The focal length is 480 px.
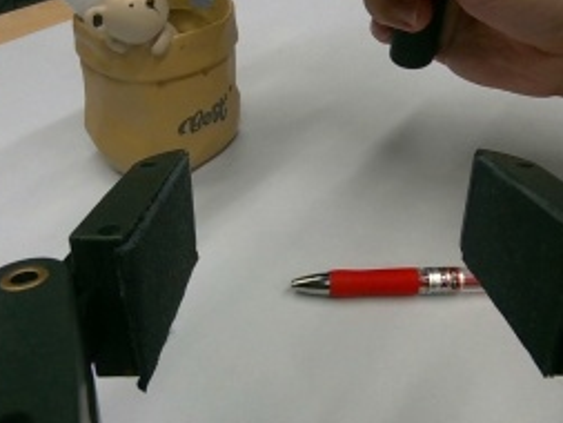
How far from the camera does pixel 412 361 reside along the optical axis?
0.189 m

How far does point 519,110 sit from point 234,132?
0.616 feet

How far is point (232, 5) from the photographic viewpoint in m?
0.239

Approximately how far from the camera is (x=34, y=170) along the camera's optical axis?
27.0 centimetres

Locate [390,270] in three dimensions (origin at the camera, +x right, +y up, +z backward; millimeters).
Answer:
(48, -26, -210)

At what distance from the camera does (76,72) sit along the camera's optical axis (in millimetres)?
343

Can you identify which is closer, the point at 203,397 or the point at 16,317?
the point at 16,317

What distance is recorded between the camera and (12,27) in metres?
0.429

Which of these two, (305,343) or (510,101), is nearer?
(305,343)

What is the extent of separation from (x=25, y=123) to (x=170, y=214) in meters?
0.253

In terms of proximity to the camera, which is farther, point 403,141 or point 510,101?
point 510,101

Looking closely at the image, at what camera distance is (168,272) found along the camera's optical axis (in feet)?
0.306

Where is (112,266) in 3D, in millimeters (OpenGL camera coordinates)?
(-26, -8, -75)

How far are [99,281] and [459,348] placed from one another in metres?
0.160

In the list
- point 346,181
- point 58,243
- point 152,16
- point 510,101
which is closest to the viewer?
point 152,16

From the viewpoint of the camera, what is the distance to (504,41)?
219mm

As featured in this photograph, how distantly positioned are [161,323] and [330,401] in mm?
109

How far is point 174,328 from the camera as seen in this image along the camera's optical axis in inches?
7.88

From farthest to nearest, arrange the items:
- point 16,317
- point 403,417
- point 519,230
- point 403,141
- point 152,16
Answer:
point 403,141 > point 152,16 > point 403,417 > point 519,230 > point 16,317

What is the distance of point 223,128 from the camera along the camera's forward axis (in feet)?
0.864

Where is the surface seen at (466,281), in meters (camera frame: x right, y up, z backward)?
(0.080, -0.030, -0.208)

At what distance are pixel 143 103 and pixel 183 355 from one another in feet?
0.378
